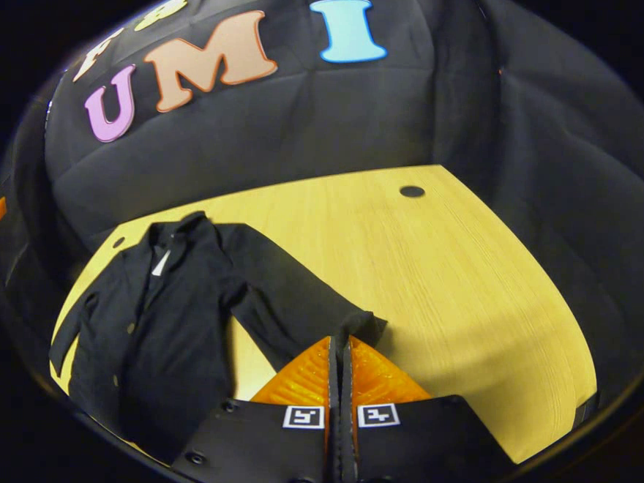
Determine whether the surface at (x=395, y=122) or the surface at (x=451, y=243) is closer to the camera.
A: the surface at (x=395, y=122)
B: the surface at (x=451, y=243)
B
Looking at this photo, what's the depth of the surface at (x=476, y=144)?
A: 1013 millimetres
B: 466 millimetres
B
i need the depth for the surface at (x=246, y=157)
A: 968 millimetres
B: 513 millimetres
B
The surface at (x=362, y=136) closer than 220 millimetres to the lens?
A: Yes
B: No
B
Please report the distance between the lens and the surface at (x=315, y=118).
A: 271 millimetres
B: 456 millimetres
B
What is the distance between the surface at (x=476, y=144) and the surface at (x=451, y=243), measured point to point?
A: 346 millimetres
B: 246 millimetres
A
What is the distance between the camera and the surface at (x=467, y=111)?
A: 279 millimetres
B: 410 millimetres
B
